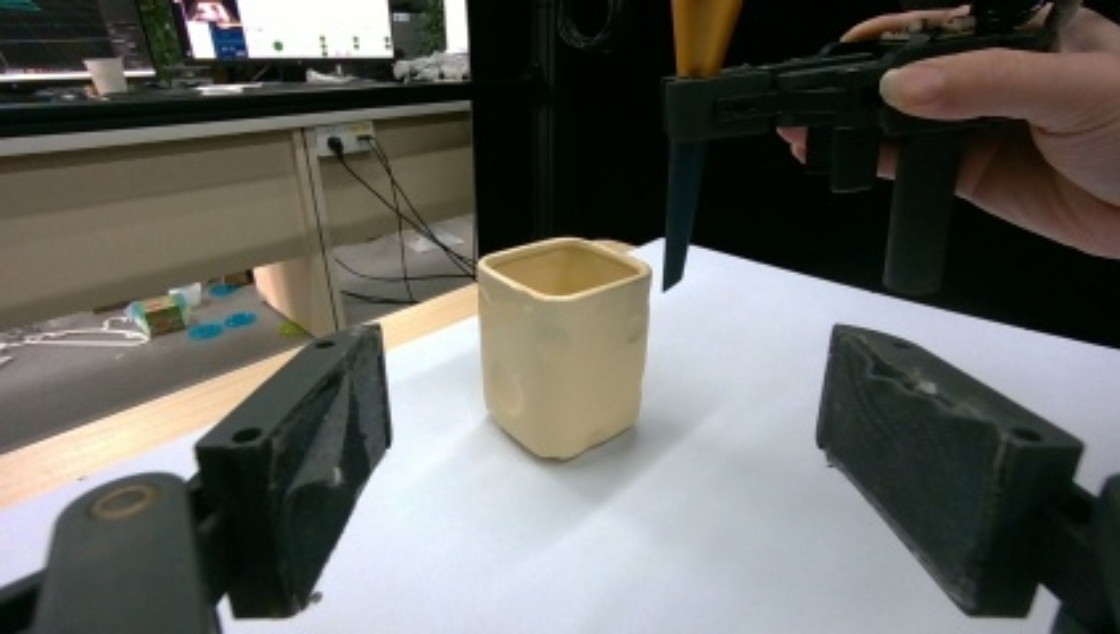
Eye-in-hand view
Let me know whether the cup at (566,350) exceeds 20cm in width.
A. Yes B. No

B.

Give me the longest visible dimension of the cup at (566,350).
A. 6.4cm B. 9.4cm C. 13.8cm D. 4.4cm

C.

